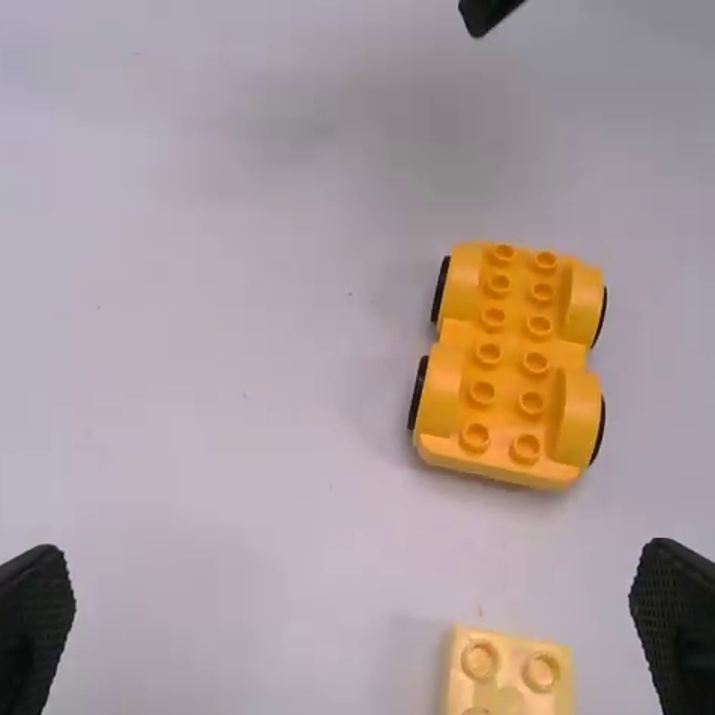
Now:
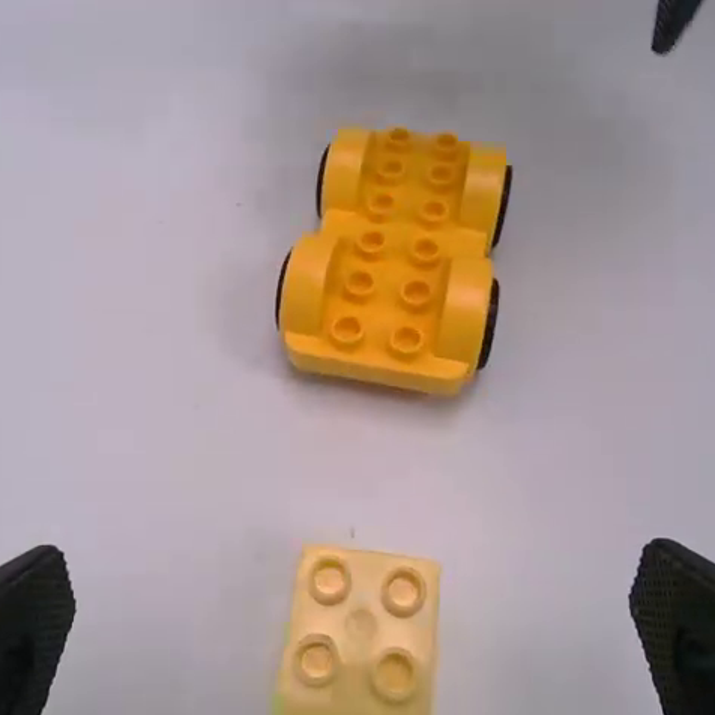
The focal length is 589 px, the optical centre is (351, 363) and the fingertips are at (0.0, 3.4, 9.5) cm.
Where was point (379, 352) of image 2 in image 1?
[503, 456]
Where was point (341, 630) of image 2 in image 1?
[492, 703]
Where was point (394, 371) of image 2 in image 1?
[515, 473]
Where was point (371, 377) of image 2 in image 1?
[492, 475]
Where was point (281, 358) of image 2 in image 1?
[405, 449]
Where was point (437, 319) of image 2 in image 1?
[555, 428]
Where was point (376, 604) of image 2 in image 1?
[519, 681]
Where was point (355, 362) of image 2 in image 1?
[482, 464]
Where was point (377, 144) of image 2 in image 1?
[486, 260]
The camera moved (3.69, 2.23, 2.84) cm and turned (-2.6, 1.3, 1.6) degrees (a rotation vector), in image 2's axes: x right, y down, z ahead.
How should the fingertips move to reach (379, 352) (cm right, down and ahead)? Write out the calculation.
Match in image 1: (503, 456)
Lens distortion: small
Without the rotation = (503, 456) rotated by (2.6, -1.3, -1.6) degrees = (490, 424)
Disparity in x = 490 - 379 = 111 px
Pixels from centre = 490 - 351 = 139 px
Depth = (focal length * move right - pixels from centre * move ahead) / disparity = (589 * 3.69 - 139 * 2.84) / 111 = (2173.41 - 394.76) / 111 = 1778.65 / 111 = 16.0 cm
Right of the camera = (x - centre x) * depth / focal length = (379 - 351) * 16.0 / 589 = 0.8 cm
Down from the camera = (y - centre y) * depth / focal length = (352 - 363) * 16.0 / 589 = -0.3 cm
Offset = (right, down, depth) - fingertips = (0.8, -0.3, 16.0) - (0.0, 3.4, 9.5) = (0.8, -3.7, 6.5) cm
Between the fingers? no
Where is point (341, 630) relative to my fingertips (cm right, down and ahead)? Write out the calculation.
Match in image 1: (492, 703)
Lens distortion: small
Without the rotation = (492, 703) rotated by (2.6, -1.3, -1.6) degrees = (483, 663)
Disparity in x = 483 - 341 = 142 px
Pixels from centre = 483 - 351 = 132 px
Depth = (focal length * move right - pixels from centre * move ahead) / disparity = (589 * 3.69 - 132 * 2.84) / 142 = (2173.41 - 374.88) / 142 = 1798.53 / 142 = 12.7 cm
Right of the camera = (x - centre x) * depth / focal length = (341 - 351) * 12.7 / 589 = -0.2 cm
Down from the camera = (y - centre y) * depth / focal length = (630 - 363) * 12.7 / 589 = 5.8 cm
Offset = (right, down, depth) - fingertips = (-0.2, 5.8, 12.7) - (0.0, 3.4, 9.5) = (-0.2, 2.4, 3.2) cm
Between the fingers? no
